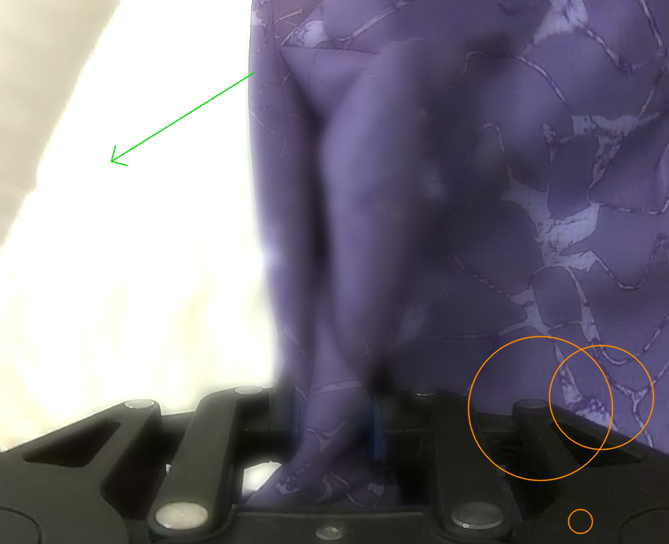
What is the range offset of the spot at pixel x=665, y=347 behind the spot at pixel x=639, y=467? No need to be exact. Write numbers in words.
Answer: Three inches
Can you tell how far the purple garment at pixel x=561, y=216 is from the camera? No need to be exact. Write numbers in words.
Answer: Seven inches
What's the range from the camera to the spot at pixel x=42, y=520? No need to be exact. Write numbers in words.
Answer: Two inches
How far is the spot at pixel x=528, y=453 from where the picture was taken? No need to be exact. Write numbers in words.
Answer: Three inches
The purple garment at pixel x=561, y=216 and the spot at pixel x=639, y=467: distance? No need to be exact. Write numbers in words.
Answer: Five inches
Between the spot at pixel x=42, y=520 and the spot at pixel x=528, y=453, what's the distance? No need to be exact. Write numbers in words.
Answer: Three inches
